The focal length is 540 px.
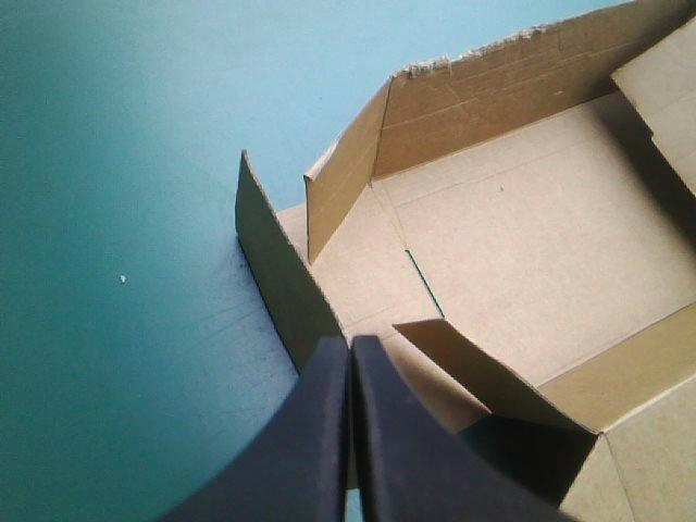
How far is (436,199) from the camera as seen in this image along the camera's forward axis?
1.303 feet

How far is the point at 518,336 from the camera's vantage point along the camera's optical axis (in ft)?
1.19

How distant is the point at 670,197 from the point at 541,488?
0.853 ft

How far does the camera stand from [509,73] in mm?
347

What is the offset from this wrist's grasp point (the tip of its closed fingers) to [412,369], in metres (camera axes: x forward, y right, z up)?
(0.227, 0.043, -0.055)

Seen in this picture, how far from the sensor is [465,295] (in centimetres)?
37.0

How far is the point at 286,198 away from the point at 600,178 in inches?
9.71

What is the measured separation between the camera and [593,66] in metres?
0.40

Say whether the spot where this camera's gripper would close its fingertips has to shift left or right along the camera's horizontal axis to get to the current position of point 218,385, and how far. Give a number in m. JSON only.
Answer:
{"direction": "left", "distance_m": 0.078}

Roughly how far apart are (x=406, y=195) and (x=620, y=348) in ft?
0.58

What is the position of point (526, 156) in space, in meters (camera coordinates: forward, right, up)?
(0.424, 0.144, 0.062)

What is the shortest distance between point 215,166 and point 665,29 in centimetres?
33.7

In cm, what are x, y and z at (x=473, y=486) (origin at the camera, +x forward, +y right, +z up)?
(6.4, 1.5, -3.0)

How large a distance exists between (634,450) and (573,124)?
277 mm

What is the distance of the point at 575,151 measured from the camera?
1.420 feet

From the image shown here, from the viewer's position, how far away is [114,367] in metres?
0.33

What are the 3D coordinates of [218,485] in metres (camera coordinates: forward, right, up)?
(0.066, -0.015, -0.031)

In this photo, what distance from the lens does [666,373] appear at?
284 mm

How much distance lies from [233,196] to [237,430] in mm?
156

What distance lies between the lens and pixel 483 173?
413mm

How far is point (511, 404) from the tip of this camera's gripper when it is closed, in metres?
0.20

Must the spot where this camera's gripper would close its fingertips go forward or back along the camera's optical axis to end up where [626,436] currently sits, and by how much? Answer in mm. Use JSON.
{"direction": "forward", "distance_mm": 129}
